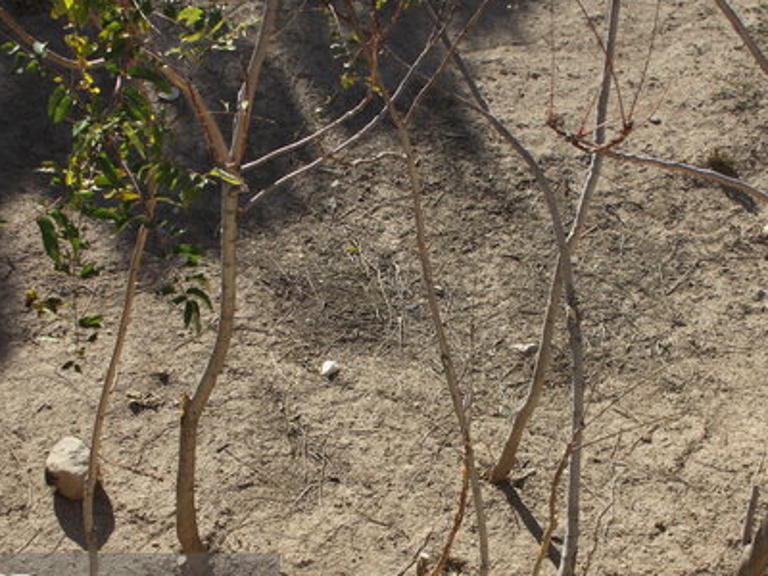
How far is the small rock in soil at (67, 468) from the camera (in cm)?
333.8
